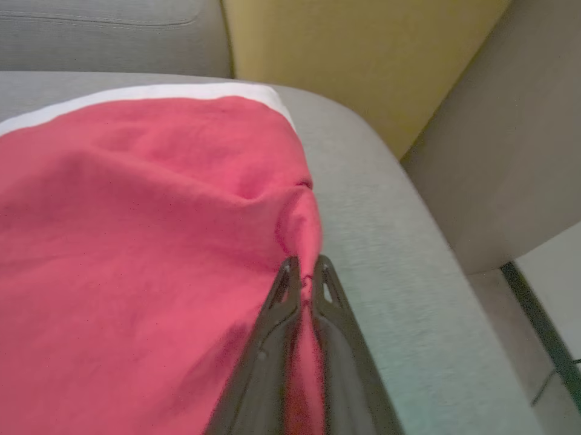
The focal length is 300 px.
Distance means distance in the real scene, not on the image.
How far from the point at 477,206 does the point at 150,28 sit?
508 mm

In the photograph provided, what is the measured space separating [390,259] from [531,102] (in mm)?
347

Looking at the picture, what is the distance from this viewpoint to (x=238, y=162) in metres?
0.175

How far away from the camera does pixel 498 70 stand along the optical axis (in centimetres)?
39.5

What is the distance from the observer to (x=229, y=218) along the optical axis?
0.151 metres

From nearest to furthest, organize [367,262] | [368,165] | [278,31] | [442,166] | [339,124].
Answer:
[367,262] → [368,165] → [339,124] → [278,31] → [442,166]

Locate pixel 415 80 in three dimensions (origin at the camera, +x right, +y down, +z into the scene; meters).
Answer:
(0.167, -0.183, 0.404)

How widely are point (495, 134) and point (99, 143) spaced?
0.470 metres

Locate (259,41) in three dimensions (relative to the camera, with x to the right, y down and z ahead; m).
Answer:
(-0.037, -0.212, 0.377)

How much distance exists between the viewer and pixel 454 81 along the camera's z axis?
1.372 feet

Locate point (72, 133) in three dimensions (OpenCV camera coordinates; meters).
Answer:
(-0.125, -0.048, 0.177)

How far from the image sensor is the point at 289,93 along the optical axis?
30.1 centimetres

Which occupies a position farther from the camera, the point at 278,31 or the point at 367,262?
the point at 278,31

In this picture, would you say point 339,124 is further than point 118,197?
Yes

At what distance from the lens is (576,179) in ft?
1.200

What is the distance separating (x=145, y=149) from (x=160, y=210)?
0.045m

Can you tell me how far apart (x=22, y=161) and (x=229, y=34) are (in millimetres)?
362

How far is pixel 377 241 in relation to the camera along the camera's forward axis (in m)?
0.192

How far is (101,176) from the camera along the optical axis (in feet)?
0.516

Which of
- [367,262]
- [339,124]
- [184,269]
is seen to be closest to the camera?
[184,269]

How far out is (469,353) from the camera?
6.26 inches

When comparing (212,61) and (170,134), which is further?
(212,61)

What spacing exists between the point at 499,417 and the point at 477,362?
28 millimetres
